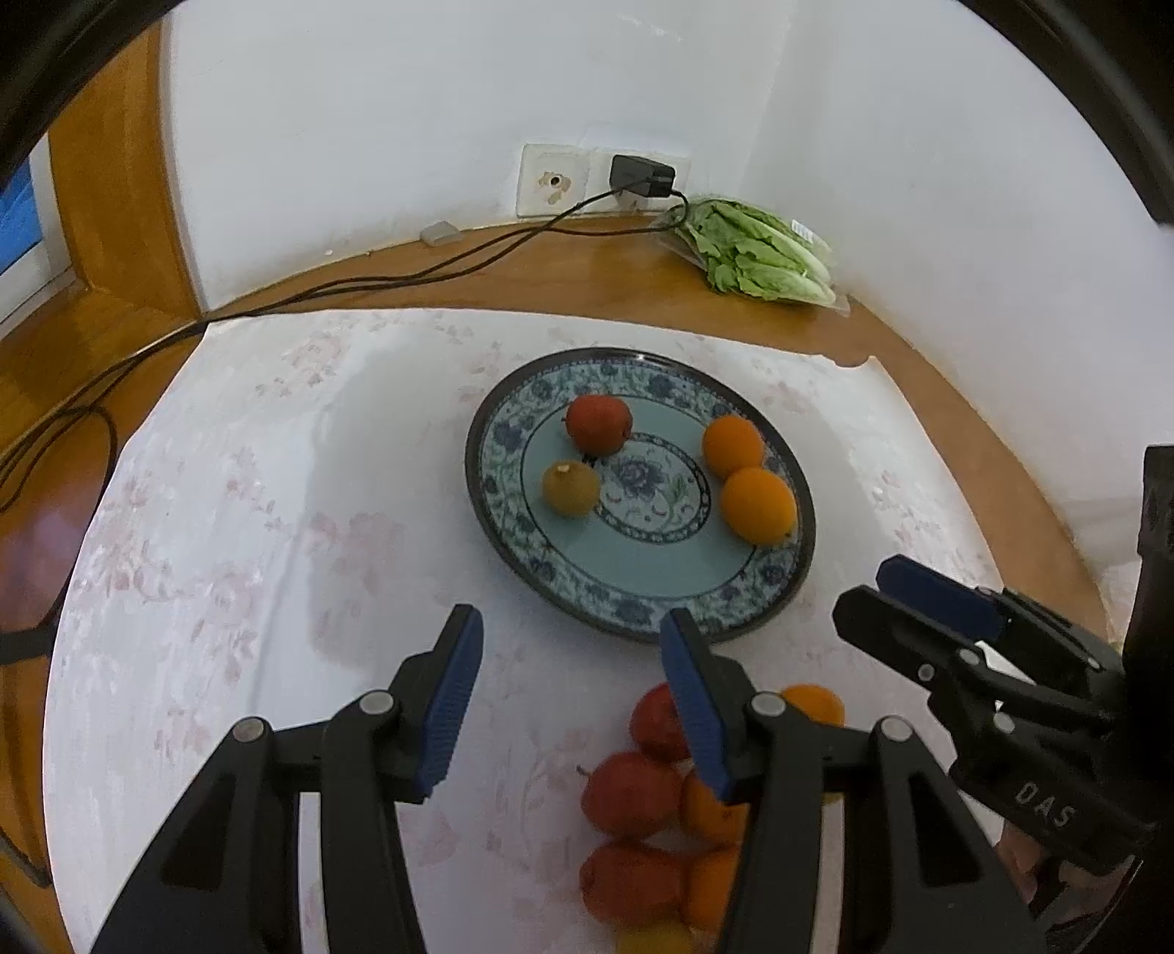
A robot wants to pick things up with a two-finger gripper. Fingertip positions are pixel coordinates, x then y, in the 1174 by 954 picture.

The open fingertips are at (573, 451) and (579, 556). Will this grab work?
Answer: No

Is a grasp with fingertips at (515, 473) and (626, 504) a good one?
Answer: Yes

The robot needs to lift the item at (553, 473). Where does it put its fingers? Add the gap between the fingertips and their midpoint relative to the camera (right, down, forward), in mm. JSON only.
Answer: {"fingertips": [[503, 486], [631, 512]], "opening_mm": 58, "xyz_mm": [0, -1, 199]}

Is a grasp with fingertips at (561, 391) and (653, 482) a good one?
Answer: Yes

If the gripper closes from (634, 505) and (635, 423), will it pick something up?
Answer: No

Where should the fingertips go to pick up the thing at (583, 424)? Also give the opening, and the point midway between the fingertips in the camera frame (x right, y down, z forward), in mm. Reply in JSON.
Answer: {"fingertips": [[538, 451], [647, 429]], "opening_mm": 62, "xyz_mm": [14, -31, 222]}

